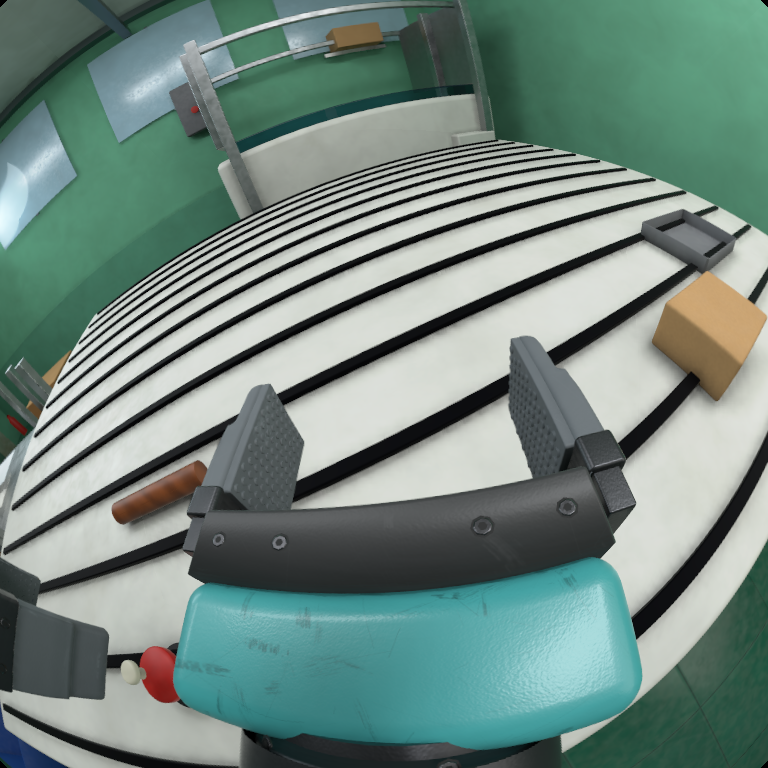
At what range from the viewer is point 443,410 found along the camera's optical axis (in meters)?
0.43

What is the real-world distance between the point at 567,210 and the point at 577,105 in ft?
6.76

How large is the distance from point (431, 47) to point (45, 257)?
4.71m

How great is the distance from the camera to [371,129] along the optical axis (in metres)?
1.87

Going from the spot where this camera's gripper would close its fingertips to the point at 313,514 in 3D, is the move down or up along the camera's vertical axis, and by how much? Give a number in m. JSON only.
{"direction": "down", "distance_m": 0.024}

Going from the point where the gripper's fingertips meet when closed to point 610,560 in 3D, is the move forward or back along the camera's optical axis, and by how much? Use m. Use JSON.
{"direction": "forward", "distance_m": 0.125}

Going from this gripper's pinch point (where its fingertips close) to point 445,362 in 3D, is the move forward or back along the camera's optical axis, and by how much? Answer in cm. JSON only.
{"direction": "forward", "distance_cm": 37.3}

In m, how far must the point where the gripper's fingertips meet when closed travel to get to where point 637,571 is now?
0.35

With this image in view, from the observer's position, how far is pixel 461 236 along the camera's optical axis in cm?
78.5

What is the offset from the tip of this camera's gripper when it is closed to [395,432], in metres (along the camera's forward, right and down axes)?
(0.310, 0.011, 0.061)

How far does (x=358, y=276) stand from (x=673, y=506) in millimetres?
761

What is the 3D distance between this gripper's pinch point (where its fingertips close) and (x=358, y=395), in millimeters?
374

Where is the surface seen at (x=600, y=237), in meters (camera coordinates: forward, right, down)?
(0.663, 0.572, -0.387)

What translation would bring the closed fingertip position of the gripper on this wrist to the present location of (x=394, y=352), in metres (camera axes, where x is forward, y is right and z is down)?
(0.415, 0.013, -0.058)

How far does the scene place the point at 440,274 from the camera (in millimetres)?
677

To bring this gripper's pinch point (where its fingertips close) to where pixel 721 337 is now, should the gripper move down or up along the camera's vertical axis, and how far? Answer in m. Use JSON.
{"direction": "up", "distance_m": 0.073}

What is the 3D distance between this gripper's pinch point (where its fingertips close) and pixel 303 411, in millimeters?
401

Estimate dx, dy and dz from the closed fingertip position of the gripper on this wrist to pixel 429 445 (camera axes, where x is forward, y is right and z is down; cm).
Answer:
(28.4, 5.5, 7.5)

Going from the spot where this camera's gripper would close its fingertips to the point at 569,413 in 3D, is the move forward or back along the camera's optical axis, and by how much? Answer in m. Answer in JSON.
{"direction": "back", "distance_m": 0.053}

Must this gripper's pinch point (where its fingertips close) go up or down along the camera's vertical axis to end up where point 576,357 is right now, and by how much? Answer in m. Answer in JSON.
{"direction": "up", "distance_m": 0.047}
